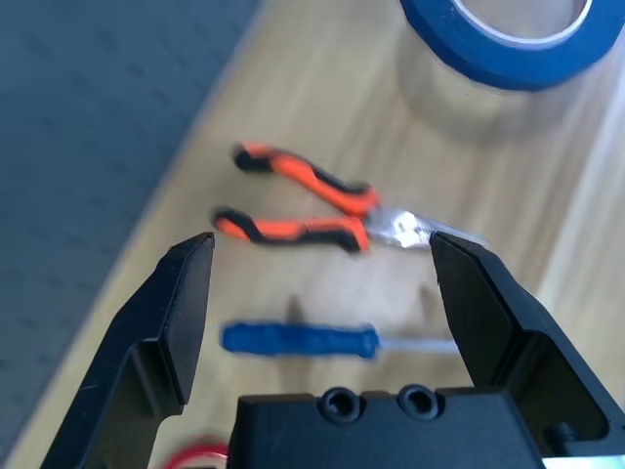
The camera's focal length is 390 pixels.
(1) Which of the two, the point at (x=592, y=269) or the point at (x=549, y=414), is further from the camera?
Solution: the point at (x=592, y=269)
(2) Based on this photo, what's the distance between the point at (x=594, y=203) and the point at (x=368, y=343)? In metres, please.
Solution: about 0.144 metres
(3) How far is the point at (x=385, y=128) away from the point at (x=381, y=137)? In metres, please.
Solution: about 0.006 metres
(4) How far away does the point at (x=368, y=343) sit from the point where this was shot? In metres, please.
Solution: about 0.207 metres
